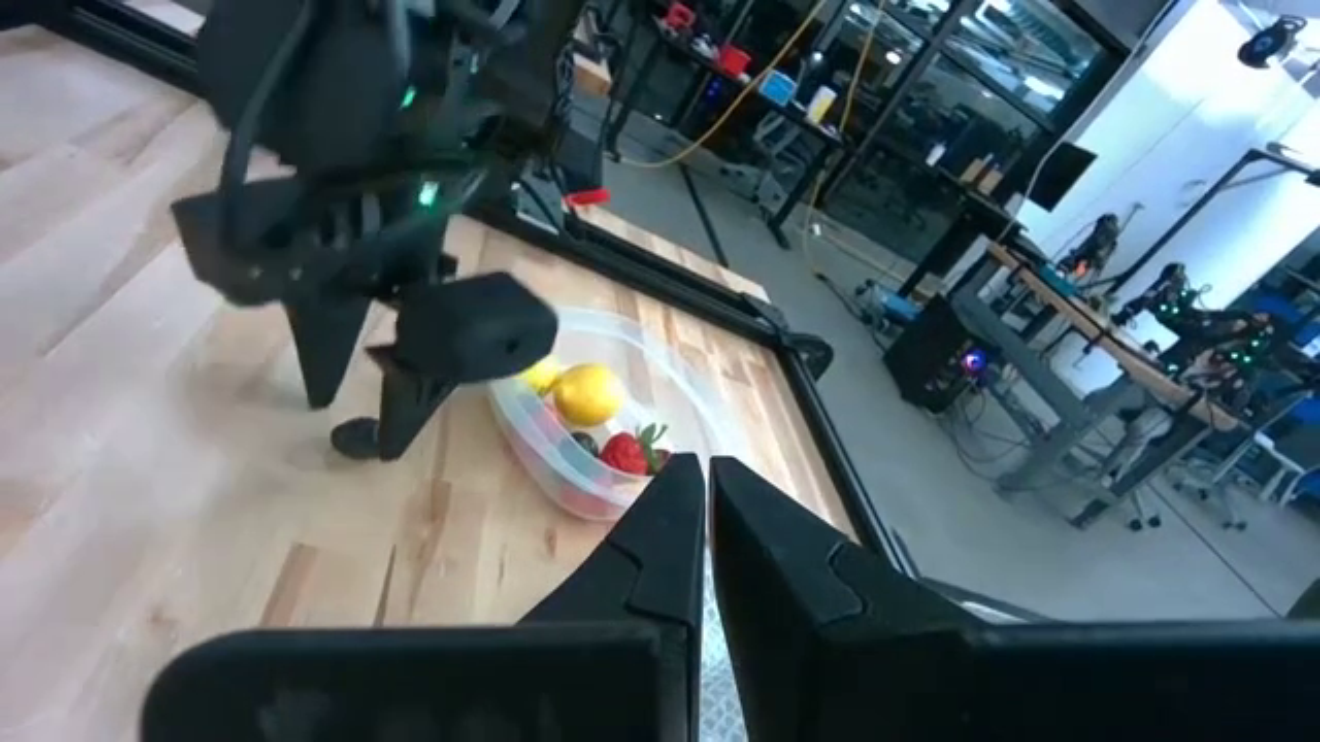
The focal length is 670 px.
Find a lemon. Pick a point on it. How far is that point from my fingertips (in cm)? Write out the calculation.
Where the fingertips would meet: at (721, 483), depth: about 10.9 cm
Lemon: at (584, 392), depth: about 45.7 cm
Forward = object depth - fingertip depth = 45.7 - 10.9 = 34.8 cm
Right of the fingertips: about -5.9 cm
Down from the fingertips: about -0.2 cm
Distance = sqrt(forward^2 + right^2 + down^2) = sqrt(34.8^2 + (-5.9)^2 + (-0.2)^2) = 35.3 cm
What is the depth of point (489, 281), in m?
0.28
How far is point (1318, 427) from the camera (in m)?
3.54
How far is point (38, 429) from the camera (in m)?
0.28
